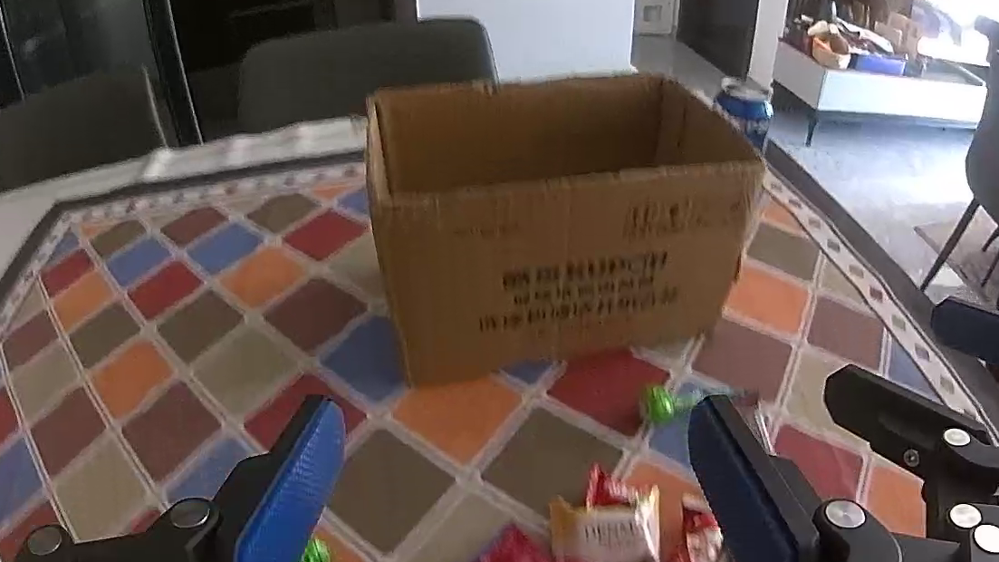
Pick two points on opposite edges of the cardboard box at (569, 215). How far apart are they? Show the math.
Actual span ≈ 20.0 cm
Edge pixels: (556, 81), (583, 352)
Span in the image = √((583 - 556)² + (352 - 81)²) = 272 px
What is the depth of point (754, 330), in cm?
40.4
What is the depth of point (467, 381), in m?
0.372
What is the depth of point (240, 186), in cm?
58.7
